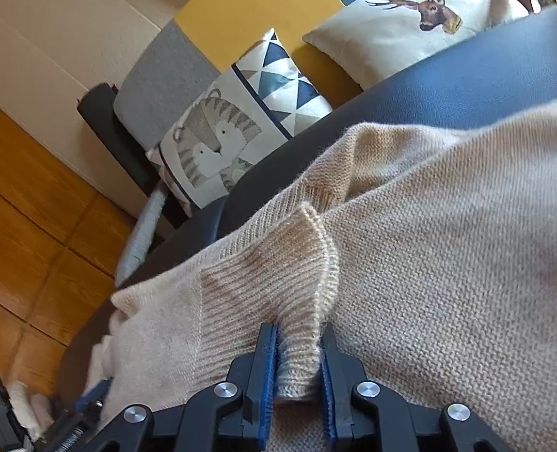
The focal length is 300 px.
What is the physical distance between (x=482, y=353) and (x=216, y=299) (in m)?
0.13

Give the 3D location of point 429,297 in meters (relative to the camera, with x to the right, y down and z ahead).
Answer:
(0.053, 0.024, 0.094)

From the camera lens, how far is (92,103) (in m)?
0.89

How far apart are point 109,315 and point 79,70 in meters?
1.07

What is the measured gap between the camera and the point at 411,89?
222 millimetres

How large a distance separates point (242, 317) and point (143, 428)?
82mm

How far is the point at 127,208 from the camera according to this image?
4.544 feet

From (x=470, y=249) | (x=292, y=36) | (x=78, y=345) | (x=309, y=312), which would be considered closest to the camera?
(x=470, y=249)

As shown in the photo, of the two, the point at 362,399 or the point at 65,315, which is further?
the point at 65,315

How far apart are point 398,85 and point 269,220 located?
18.9 centimetres

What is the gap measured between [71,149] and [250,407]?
1.52 metres

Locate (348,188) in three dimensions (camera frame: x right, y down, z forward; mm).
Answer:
(39, -21, 161)

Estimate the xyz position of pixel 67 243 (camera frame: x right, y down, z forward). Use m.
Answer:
(-0.896, 0.052, 1.034)

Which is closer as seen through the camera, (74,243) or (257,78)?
(257,78)

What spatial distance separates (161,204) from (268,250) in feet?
2.57

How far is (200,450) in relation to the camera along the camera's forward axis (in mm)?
51

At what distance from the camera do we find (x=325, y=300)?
0.382 ft

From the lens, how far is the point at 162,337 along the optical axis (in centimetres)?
17.6

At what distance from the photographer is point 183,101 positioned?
2.582 ft

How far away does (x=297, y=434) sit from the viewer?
88 mm

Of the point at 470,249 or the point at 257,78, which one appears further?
the point at 257,78

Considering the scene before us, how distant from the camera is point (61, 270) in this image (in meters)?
0.95

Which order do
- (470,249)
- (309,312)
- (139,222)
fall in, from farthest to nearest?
(139,222), (309,312), (470,249)
